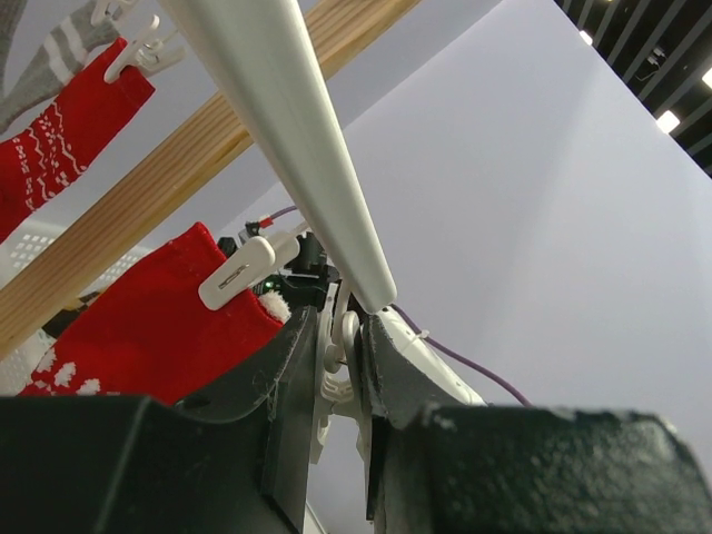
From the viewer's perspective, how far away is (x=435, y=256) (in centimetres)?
85.0

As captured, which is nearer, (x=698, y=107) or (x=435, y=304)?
(x=435, y=304)

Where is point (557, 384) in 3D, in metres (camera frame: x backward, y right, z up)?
(-0.773, 0.363, -0.200)

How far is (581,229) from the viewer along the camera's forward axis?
783 millimetres

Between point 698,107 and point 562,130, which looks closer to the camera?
point 562,130

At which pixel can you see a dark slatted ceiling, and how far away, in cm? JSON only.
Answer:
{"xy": [640, 50], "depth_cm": 240.2}

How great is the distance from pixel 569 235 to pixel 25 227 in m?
0.826

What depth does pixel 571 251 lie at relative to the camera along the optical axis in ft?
2.575

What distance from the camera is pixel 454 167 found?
33.62 inches

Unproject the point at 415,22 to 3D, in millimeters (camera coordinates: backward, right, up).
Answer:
(-755, 108, 433)

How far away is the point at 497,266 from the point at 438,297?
0.407 feet

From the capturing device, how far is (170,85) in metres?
0.569

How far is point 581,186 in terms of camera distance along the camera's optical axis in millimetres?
789

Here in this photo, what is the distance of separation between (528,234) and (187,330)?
69.0cm

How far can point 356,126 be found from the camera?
0.917 metres

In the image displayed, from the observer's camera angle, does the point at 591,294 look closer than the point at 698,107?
Yes

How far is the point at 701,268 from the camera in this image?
72.9cm

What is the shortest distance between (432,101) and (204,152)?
66.0cm
